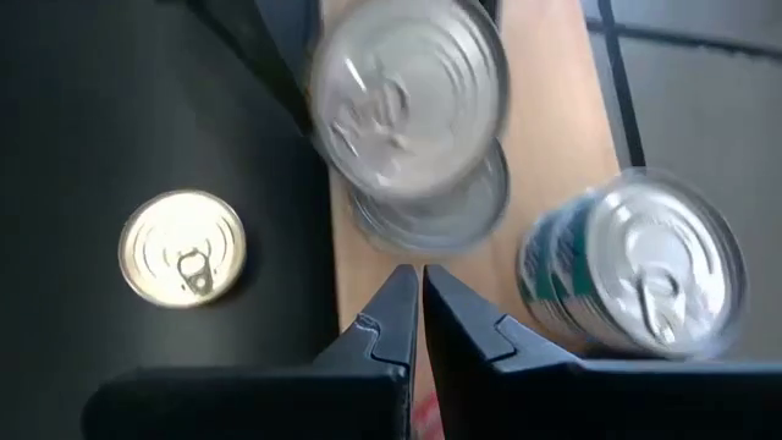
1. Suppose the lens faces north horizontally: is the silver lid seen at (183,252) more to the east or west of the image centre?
west
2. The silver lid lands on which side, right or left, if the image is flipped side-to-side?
right
